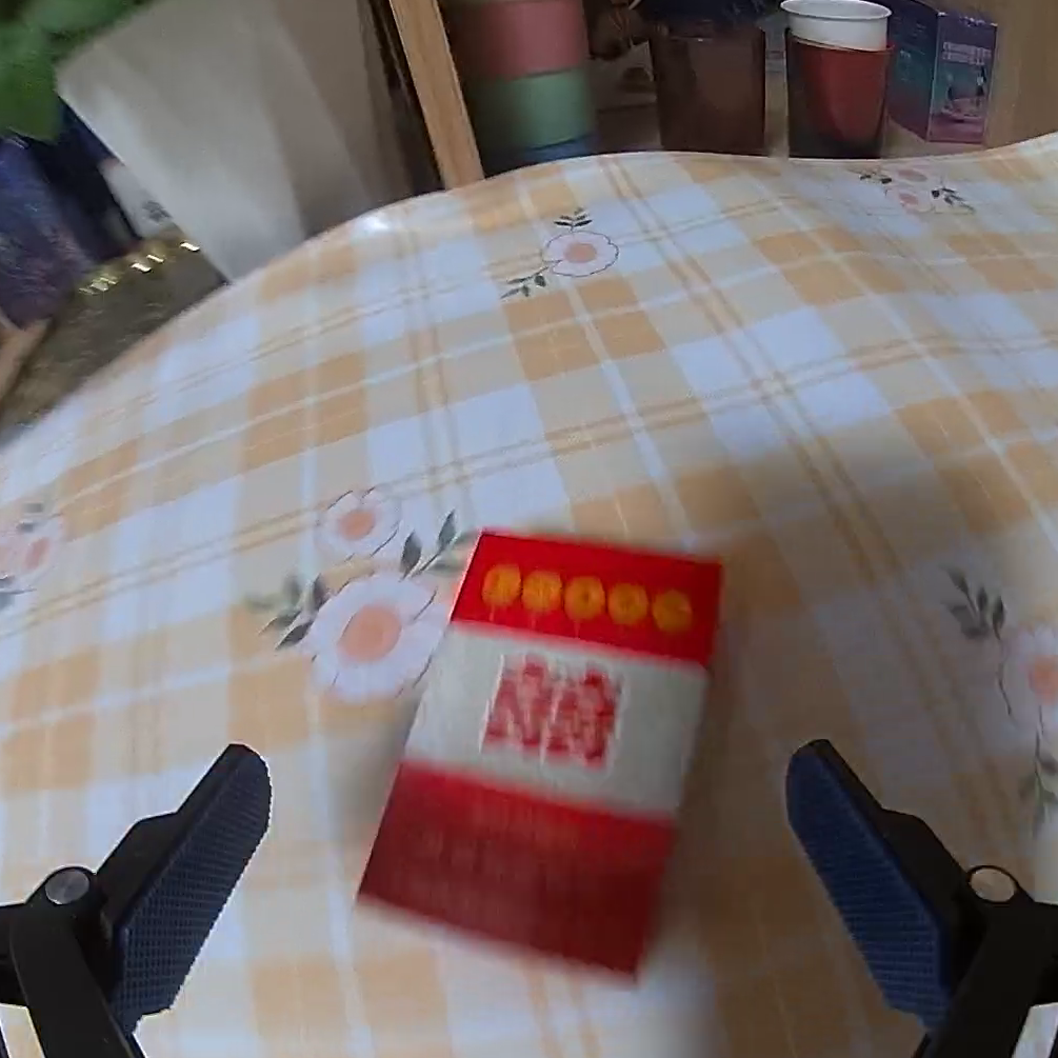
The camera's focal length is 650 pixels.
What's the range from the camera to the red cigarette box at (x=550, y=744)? Approximately 0.120 m
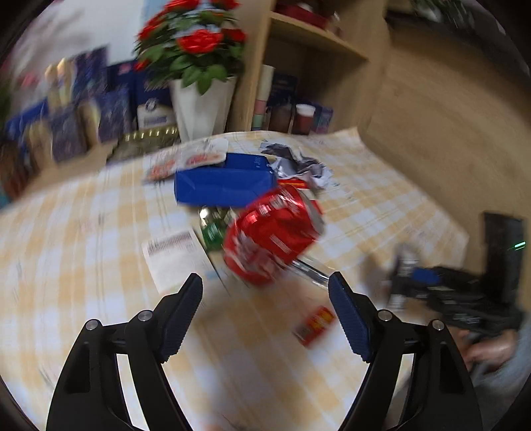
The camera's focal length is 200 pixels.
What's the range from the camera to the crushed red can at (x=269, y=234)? Approximately 0.175 m
